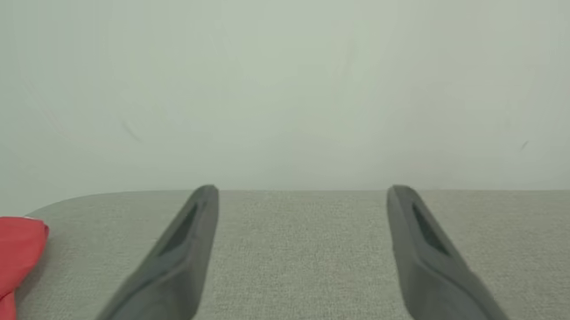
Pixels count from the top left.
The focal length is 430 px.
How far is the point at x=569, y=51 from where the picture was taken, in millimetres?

I'd estimate 548 mm.

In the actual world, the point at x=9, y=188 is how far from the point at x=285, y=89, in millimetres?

It comes to 448 mm.

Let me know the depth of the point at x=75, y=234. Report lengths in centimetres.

Depth: 38.9 cm.

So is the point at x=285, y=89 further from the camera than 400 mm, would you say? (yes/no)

yes

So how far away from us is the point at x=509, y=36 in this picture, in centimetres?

I'd estimate 54.5 cm.

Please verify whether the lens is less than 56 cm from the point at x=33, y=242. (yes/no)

yes

